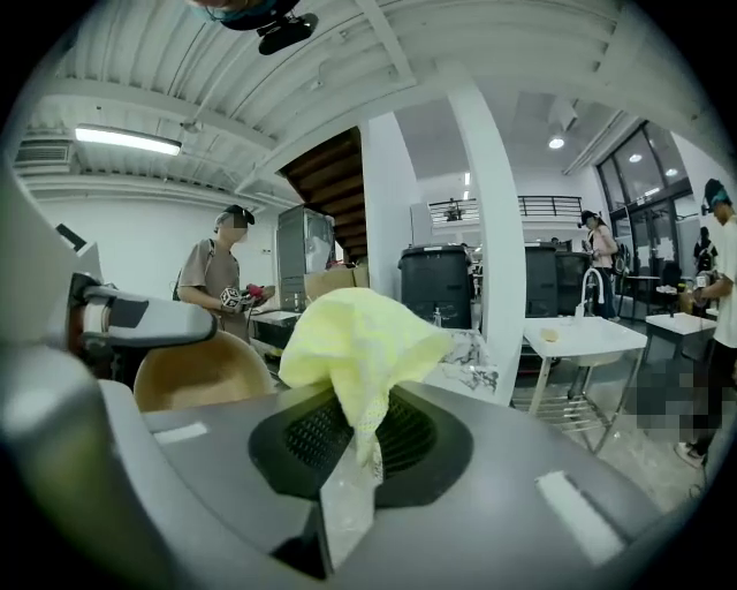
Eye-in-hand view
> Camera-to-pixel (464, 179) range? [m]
4.89
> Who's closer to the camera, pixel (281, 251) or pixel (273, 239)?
pixel (281, 251)
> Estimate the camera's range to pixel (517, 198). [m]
0.71
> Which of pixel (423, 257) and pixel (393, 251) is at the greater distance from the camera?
pixel (393, 251)
